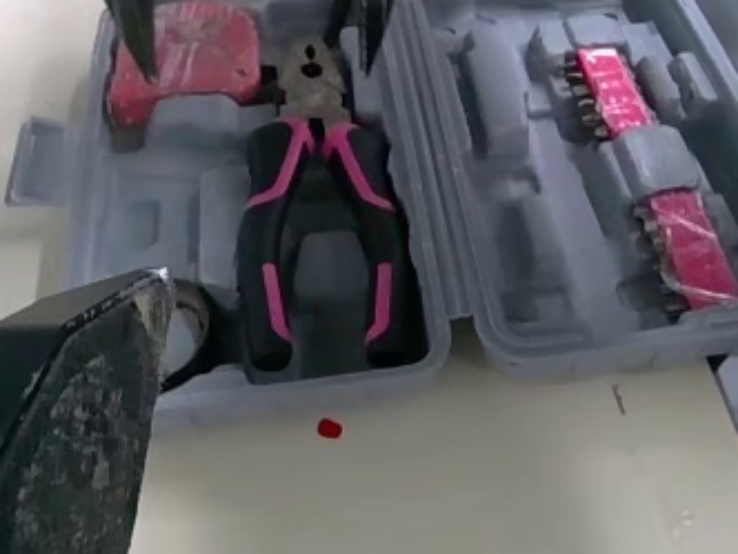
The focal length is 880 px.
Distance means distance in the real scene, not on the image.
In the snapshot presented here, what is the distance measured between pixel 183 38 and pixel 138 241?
98 millimetres

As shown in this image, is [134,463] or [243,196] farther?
[243,196]

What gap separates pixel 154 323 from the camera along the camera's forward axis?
0.099 m

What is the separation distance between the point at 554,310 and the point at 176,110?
0.155m

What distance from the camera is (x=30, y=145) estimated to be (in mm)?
299

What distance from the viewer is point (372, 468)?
0.810 ft

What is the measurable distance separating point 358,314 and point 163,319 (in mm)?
171

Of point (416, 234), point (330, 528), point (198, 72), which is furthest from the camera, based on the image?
point (198, 72)

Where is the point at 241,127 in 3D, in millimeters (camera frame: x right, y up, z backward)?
(-46, 55, -319)

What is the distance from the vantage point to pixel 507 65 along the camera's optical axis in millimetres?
331

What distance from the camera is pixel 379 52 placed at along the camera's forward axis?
30.7cm

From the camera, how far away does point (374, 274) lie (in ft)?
0.892

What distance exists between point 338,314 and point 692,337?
104mm

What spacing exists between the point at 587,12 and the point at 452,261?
0.519 feet

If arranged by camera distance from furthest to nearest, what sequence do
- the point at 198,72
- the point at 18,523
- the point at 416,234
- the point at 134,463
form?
the point at 198,72 > the point at 416,234 > the point at 134,463 > the point at 18,523

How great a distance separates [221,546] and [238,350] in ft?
0.184

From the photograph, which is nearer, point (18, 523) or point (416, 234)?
point (18, 523)

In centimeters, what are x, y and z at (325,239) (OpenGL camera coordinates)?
(-1.4, 1.3, -29.2)

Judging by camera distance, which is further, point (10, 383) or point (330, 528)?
point (330, 528)

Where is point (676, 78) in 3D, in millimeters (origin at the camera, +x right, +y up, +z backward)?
(119, 76, -328)

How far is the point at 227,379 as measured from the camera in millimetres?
253

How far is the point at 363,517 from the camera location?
0.786 feet

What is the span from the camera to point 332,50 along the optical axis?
346mm
